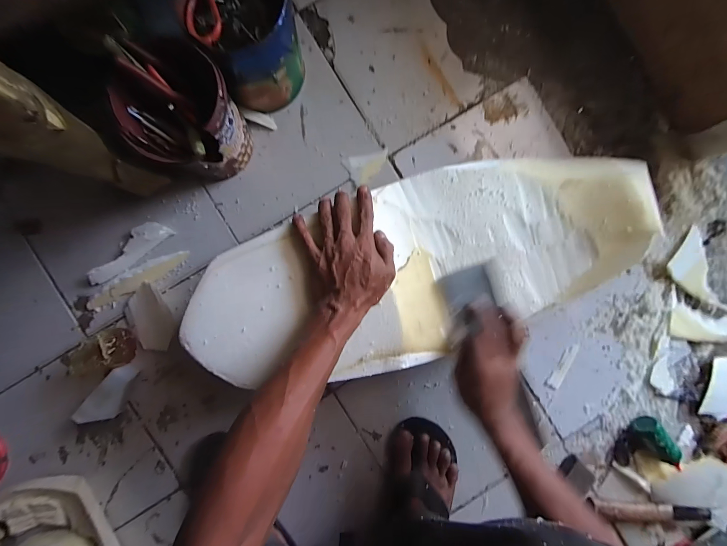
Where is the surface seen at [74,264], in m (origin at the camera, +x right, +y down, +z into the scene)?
(-0.493, -0.015, 0.555)

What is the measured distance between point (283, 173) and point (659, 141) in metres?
0.68

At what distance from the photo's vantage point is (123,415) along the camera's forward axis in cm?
53.0

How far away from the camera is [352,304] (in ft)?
1.29

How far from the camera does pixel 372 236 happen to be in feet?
1.38

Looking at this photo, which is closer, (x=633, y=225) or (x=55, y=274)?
(x=633, y=225)

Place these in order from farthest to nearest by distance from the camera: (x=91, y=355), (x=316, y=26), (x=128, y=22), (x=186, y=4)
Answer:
(x=316, y=26) > (x=91, y=355) > (x=186, y=4) > (x=128, y=22)

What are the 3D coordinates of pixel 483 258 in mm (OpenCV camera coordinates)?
(171, -20, 464)

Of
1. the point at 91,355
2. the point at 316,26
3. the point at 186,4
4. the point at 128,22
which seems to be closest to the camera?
the point at 128,22

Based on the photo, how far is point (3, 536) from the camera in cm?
49.7

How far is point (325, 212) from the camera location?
1.392 feet

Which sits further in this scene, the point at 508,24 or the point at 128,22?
the point at 508,24

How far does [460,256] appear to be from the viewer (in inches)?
18.33

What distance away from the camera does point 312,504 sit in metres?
0.55

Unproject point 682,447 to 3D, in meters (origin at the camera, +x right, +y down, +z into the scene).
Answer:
(0.577, 0.314, 0.585)

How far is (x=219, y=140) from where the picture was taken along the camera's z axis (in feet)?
1.48

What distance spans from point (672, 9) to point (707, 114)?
17.4cm

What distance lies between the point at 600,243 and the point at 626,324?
0.791ft

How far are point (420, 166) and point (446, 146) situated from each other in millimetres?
60

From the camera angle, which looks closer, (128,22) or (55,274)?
(128,22)

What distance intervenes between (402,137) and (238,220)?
32.0 centimetres

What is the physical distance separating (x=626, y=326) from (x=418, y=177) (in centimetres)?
47.3

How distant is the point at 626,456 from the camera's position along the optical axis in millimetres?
578
